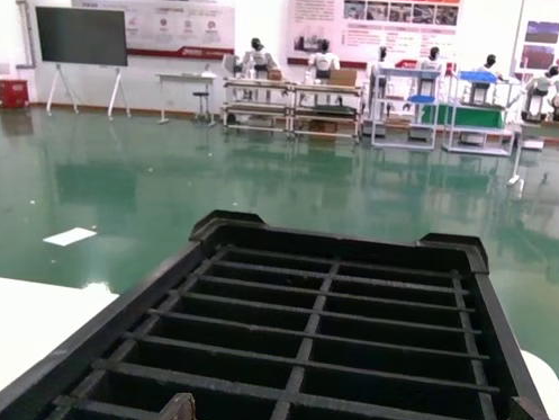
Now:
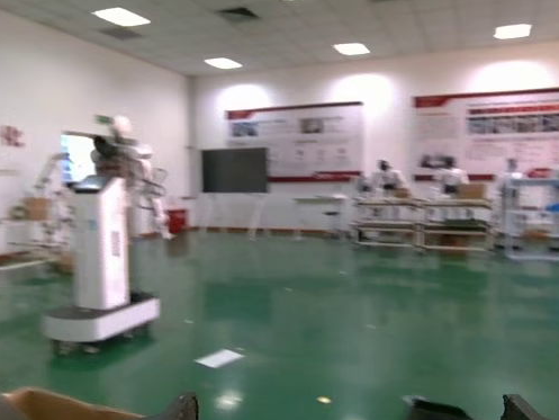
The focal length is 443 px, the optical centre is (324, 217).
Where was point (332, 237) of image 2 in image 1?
[200, 119]
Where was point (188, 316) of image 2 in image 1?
[33, 197]
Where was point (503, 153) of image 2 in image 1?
[375, 41]
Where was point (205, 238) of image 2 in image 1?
[51, 116]
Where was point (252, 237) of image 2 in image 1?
[109, 116]
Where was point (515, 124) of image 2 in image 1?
[389, 12]
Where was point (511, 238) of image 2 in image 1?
[375, 125]
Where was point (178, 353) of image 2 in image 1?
[21, 233]
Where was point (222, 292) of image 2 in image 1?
[74, 172]
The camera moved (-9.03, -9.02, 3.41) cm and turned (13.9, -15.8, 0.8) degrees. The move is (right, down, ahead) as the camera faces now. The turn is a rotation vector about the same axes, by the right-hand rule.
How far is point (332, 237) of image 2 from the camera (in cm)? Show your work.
Same point in image 1: (200, 119)
Lens distortion: small
With the camera's turn undone = (200, 119) rotated by (-13.9, 15.8, -0.8) degrees = (327, 231)
Disparity in y = 231 - 237 = -6 px, too small to triangulate
Estimated depth ≈ 762.2 cm
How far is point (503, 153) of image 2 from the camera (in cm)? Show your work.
Same point in image 1: (375, 41)
Lens distortion: small
With the camera's turn undone = (375, 41) rotated by (-13.9, 15.8, -0.8) degrees = (497, 148)
Disparity in x = 497 - 503 = -6 px, too small to triangulate
Estimated depth ≈ 701.2 cm
